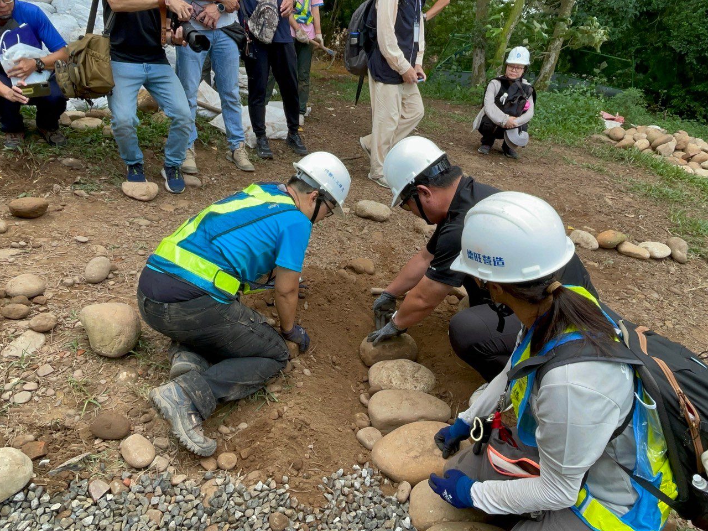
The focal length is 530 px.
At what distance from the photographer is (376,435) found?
244cm

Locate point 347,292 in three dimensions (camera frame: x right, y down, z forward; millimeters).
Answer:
(-40, 178, 3417)

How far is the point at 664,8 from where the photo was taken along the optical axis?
36.3 feet

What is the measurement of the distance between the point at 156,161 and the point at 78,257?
1.56m

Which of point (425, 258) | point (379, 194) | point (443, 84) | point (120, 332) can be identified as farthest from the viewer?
point (443, 84)

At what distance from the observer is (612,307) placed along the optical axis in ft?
11.9

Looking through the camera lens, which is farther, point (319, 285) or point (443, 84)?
point (443, 84)

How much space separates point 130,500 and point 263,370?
29.4 inches

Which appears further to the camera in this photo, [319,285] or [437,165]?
[319,285]

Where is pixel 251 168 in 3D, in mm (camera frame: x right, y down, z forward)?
(-911, -869, 4712)

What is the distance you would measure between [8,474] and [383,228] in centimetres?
295

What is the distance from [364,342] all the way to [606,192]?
3.90 m

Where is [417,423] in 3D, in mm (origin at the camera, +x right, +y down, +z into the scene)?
(290, 721, 2398)

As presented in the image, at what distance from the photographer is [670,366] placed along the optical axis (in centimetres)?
157

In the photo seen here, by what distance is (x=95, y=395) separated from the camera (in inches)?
94.1

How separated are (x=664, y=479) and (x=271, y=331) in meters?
1.70

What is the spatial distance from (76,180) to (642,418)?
13.0 feet

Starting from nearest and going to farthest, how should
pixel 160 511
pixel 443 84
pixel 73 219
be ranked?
pixel 160 511, pixel 73 219, pixel 443 84

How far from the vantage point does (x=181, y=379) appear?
2.25 m

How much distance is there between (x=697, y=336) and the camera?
134 inches

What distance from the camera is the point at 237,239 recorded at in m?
2.36

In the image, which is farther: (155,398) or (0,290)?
(0,290)

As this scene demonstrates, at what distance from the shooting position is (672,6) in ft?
35.9
